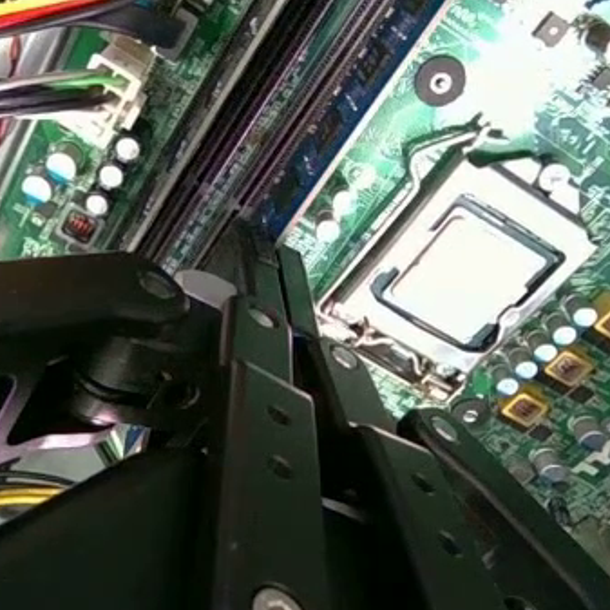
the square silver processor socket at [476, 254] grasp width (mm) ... 58
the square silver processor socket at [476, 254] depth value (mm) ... 189
